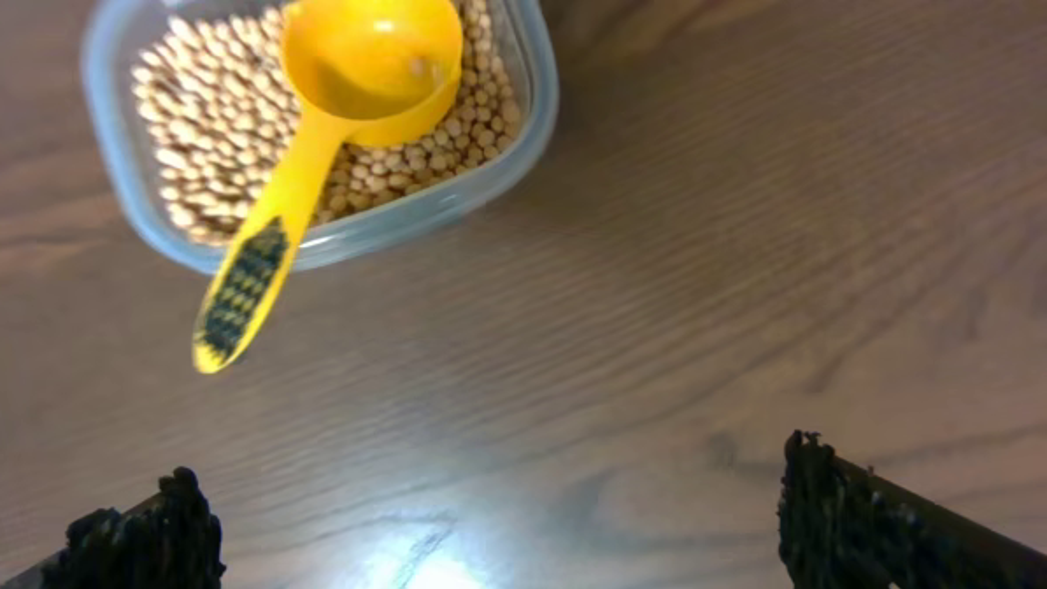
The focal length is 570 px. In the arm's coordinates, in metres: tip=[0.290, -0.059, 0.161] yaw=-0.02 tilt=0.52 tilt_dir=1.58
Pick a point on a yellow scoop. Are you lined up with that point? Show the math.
Yellow scoop: at (370, 53)
Spot straight below the gripper: (488, 420)
Gap right in the picture ≈ -0.045 m
Gap up in the picture ≈ 0.145 m
Picture right, in the arm's axes = (cos(yaw), sin(yaw)) = (cos(-0.02), sin(-0.02)) = (1.000, -0.020)
Picture up, in the arm's axes = (-sin(yaw), cos(yaw)) = (0.020, 1.000)
Move = gap right · picture right + gap up · picture up = -0.045 · (1.000, -0.020) + 0.145 · (0.020, 1.000) = (-0.042, 0.146) m
Target = tip + move = (0.290, -0.059) + (-0.042, 0.146) = (0.248, 0.087) m
Length of the move = √((-0.042)² + 0.146²) = 0.152 m
Lined up (within 0.02 m)? 0.152 ≥ 0.02, so no
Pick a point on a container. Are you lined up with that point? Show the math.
Container: at (405, 216)
Spot straight below the gripper: (488, 420)
Gap right in the picture ≈ -0.028 m
Gap up in the picture ≈ 0.077 m
Picture right, in the arm's axes = (cos(yaw), sin(yaw)) = (cos(-0.02), sin(-0.02)) = (1.000, -0.020)
Picture up, in the arm's axes = (-sin(yaw), cos(yaw)) = (0.020, 1.000)
Move = gap right · picture right + gap up · picture up = -0.028 · (1.000, -0.020) + 0.077 · (0.020, 1.000) = (-0.026, 0.078) m
Target = tip + move = (0.290, -0.059) + (-0.026, 0.078) = (0.264, 0.019) m
Length of the move = √((-0.026)² + 0.078²) = 0.082 m
Lined up (within 0.02 m)? 0.082 ≥ 0.02, so no
